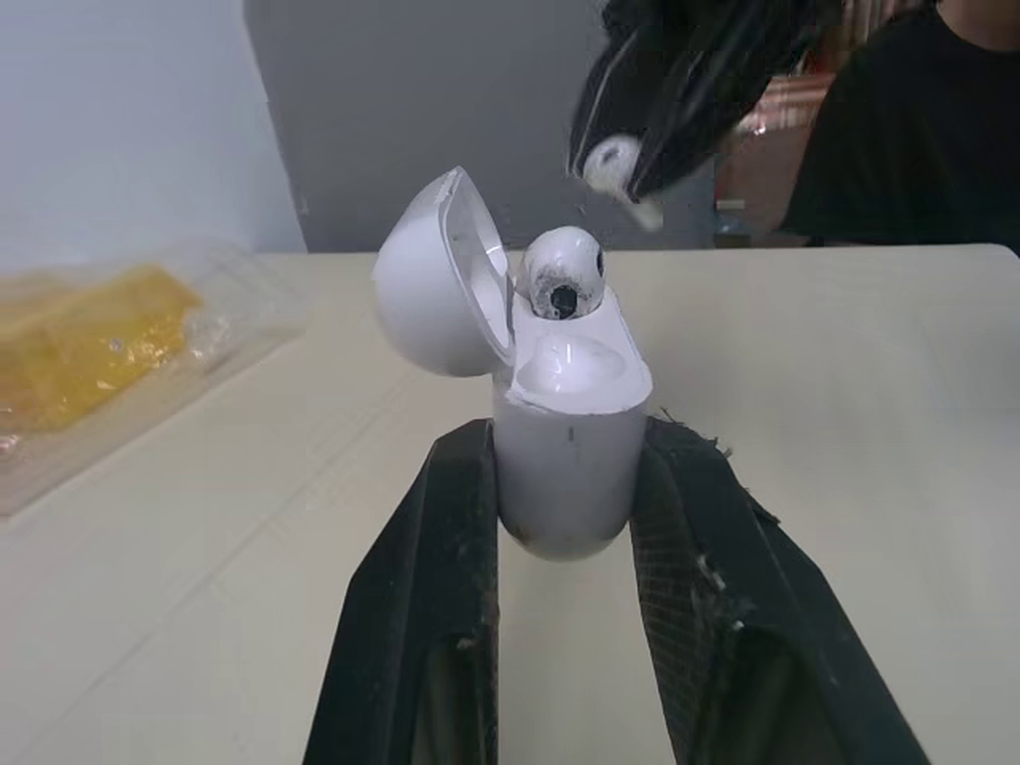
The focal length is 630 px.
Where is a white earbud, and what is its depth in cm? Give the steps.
Position in the image: (561, 279)
Endpoints: (560, 228), (560, 319)
Size in pixels = 319 - 228 = 91 px
Actual size ≈ 1.3 cm
Distance from the camera = focal length * actual size / size in pixels = 630 * 1.3 / 91 = 9.0 cm
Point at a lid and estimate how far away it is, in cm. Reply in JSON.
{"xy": [440, 274], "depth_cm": 7.4}
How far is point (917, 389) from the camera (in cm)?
32.8
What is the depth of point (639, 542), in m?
0.08
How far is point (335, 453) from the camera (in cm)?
34.8
